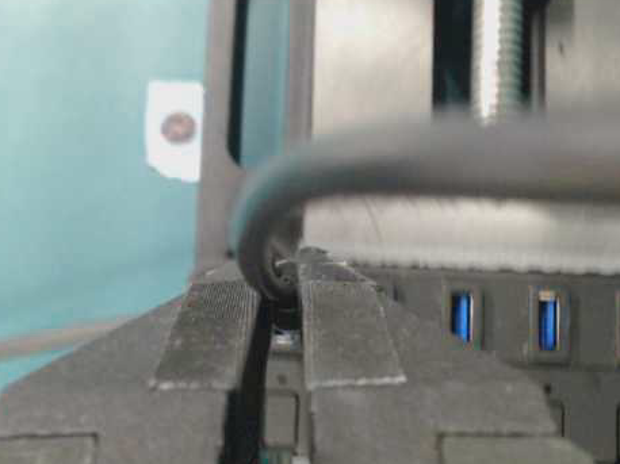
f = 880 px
the spot at (64, 279) depth from viewpoint:
26.0 cm
larger camera distance the spot at (352, 213) or the spot at (182, 240):
The spot at (182, 240)
distance camera to the spot at (563, 8):
24.6 cm
lens-to-spot at (425, 72) distance:
24.2 cm
